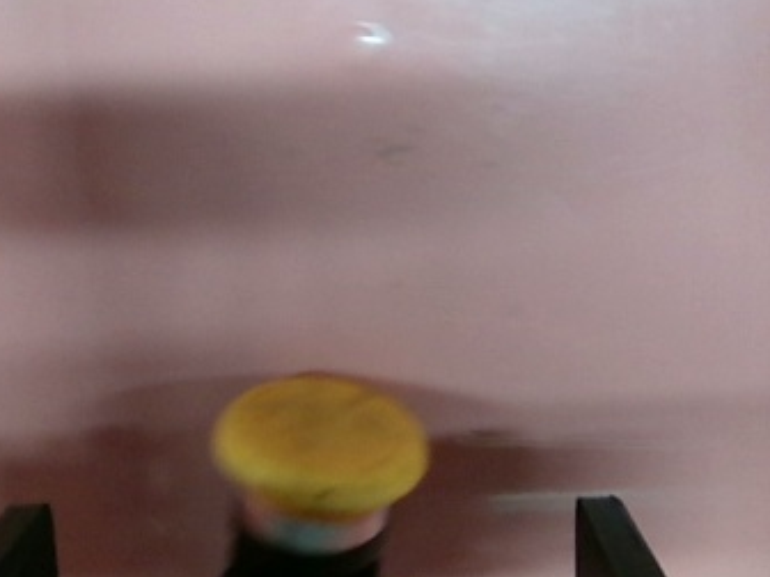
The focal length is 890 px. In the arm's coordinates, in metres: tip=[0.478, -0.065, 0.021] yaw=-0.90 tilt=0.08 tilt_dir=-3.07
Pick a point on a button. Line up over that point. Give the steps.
Button: at (317, 546)
Where the gripper would land: (317, 527)
Gap right in the image ≈ 0.000 m
Gap up in the image ≈ -0.001 m
Image right, in the arm's axes = (cos(yaw), sin(yaw)) = (cos(-0.90), sin(-0.90)) = (0.622, -0.783)
Image up, in the arm's axes = (-sin(yaw), cos(yaw)) = (0.783, 0.622)
Move = gap right * image right + gap up * image up = 0.000 * (0.622, -0.783) + (-0.001) * (0.783, 0.622) = (-0.001, -0.001) m
Goal = tip + move = (0.478, -0.065) + (-0.001, -0.001) = (0.477, -0.066) m
Length of the move = sqrt((-0.001)^2 + (-0.001)^2) = 0.001 m
Lined up before the move (within 0.02 m)? 0.001 < 0.02, so yes
